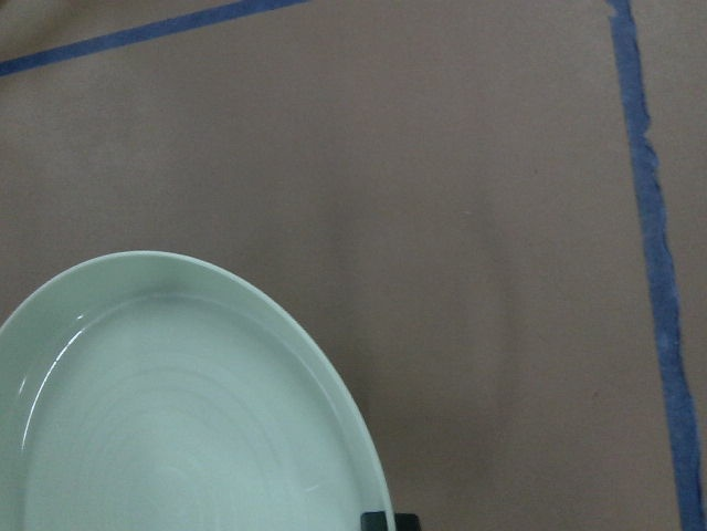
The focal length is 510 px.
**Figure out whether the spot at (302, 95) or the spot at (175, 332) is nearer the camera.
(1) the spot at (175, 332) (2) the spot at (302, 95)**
1

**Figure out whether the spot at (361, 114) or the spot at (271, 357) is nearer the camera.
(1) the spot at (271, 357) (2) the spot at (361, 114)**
1

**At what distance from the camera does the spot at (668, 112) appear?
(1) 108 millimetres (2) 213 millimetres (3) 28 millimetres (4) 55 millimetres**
2

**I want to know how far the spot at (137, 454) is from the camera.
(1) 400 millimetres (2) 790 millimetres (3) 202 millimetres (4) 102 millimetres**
3

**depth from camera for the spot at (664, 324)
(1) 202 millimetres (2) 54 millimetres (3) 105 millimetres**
1

